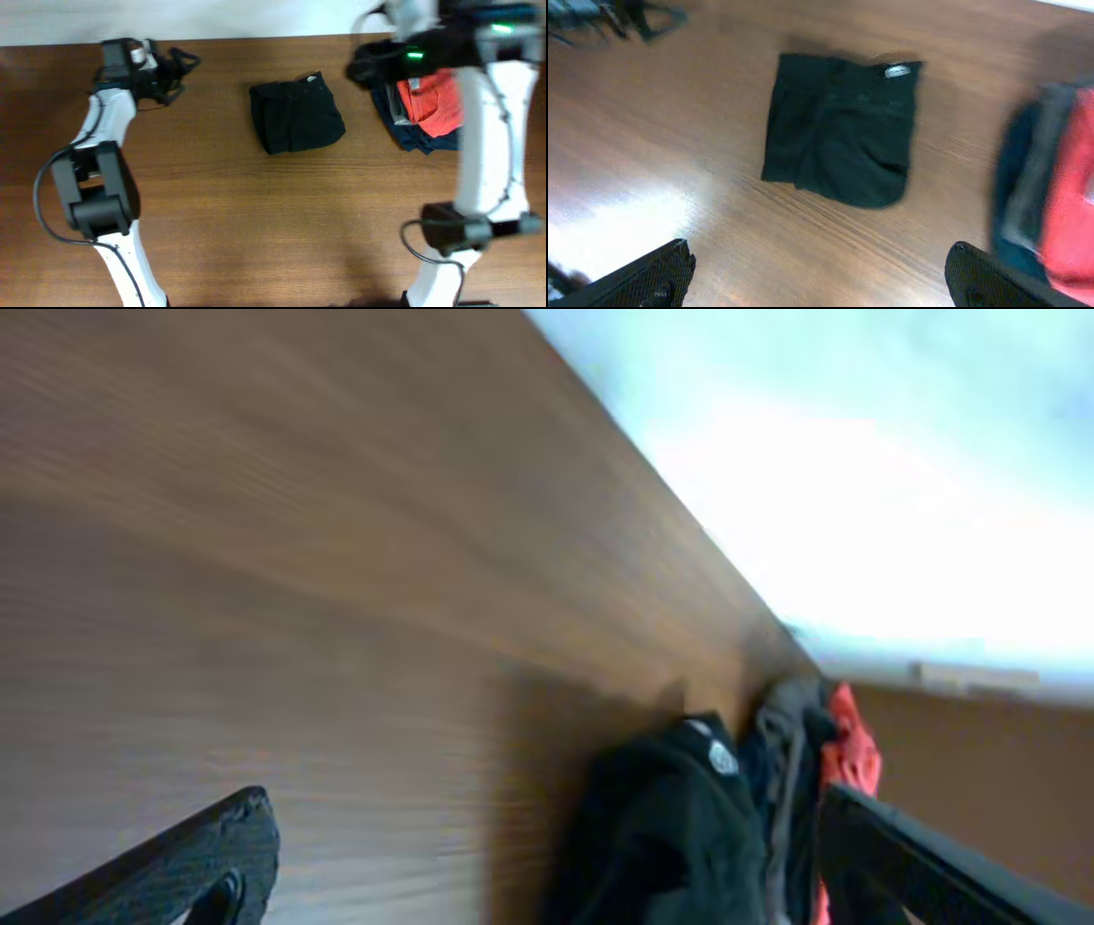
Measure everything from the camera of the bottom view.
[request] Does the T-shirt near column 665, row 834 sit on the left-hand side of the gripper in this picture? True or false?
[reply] False.
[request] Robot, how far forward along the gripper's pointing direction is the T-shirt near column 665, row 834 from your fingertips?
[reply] 0.135 m.
